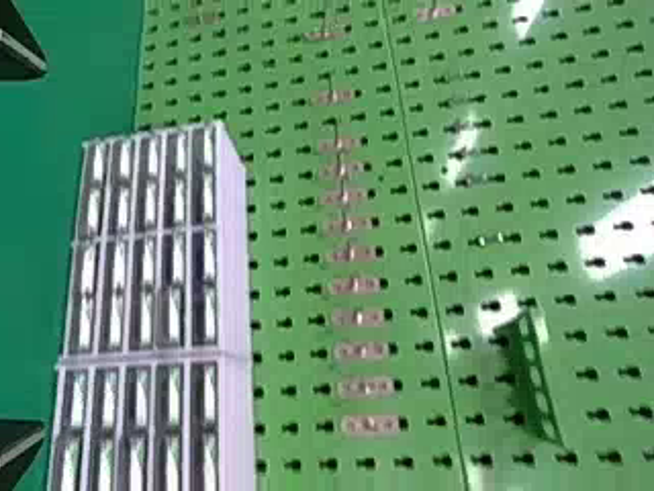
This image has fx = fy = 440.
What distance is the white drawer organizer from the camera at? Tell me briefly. Close to 52.8 cm.
